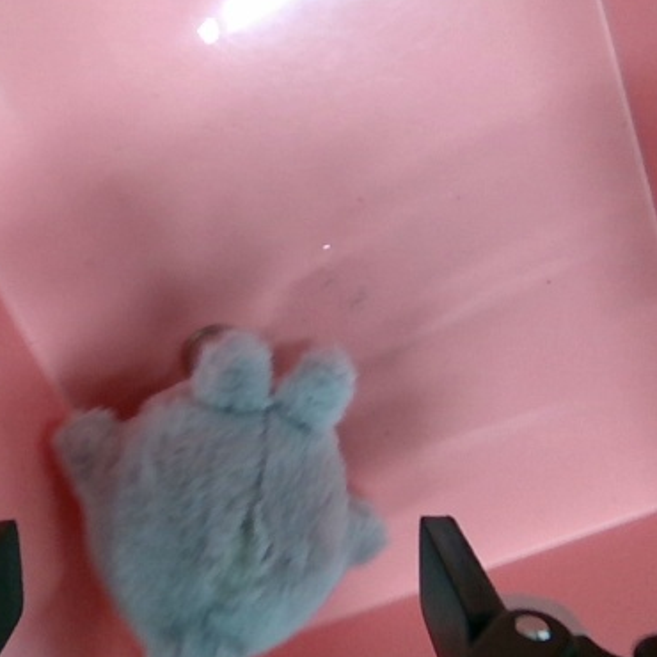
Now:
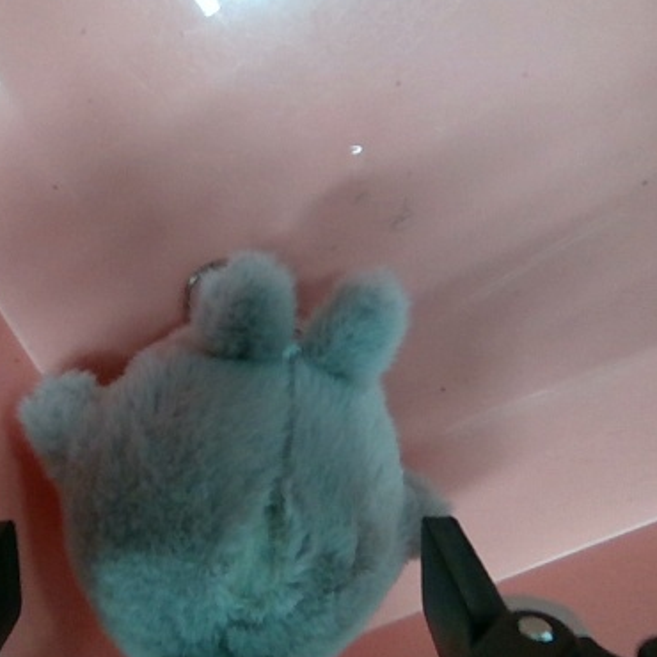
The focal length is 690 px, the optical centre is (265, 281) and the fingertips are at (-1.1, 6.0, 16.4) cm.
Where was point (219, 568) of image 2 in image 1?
[204, 567]
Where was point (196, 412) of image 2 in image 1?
[193, 451]
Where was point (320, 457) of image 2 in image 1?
[283, 488]
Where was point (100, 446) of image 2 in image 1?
[118, 472]
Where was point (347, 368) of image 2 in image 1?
[307, 421]
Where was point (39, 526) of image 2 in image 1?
[67, 527]
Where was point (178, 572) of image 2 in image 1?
[174, 569]
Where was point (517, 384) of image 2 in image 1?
[442, 431]
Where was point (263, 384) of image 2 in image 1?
[244, 431]
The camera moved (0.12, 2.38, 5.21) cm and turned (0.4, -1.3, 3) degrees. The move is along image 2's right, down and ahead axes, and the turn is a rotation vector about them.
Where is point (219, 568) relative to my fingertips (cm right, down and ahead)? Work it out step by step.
Same point in image 1: (204, 567)
Lens distortion: small
With the camera's turn undone = (204, 567) rotated by (-0.4, 1.3, -3) degrees = (235, 575)
Disparity in x = 235 - 219 = 16 px
Pixels from centre = 235 - 265 = -30 px
Depth = (focal length * move right - pixels from centre * move ahead) / disparity = (690 * 0.12 - (-30) * 5.21) / 16 = (82.8 - (-156.3)) / 16 = 239.1 / 16 = 14.9 cm
Right of the camera = (x - centre x) * depth / focal length = (219 - 265) * 14.9 / 690 = -1.0 cm
Down from the camera = (y - centre y) * depth / focal length = (568 - 281) * 14.9 / 690 = 6.2 cm
Offset = (right, down, depth) - fingertips = (-1.0, 6.2, 14.9) - (-1.1, 6.0, 16.4) = (0.1, 0.2, -1.5) cm
Between the fingers? yes
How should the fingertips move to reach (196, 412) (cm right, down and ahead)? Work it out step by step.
Same point in image 1: (193, 451)
Lens distortion: small
With the camera's turn undone = (193, 451) rotated by (-0.4, 1.3, -3) degrees = (218, 459)
Disparity in y = 459 - 412 = 47 px
Pixels from centre = 459 - 281 = 178 px
Depth = (focal length * move down - pixels from centre * move ahead) / disparity = (690 * 2.38 - 178 * 5.21) / 47 = (1642.2 - 927.38) / 47 = 714.82 / 47 = 15.2 cm
Right of the camera = (x - centre x) * depth / focal length = (196 - 265) * 15.2 / 690 = -1.5 cm
Down from the camera = (y - centre y) * depth / focal length = (412 - 281) * 15.2 / 690 = 2.9 cm
Offset = (right, down, depth) - fingertips = (-1.5, 2.9, 15.2) - (-1.1, 6.0, 16.4) = (-0.4, -3.1, -1.2) cm
Between the fingers? no
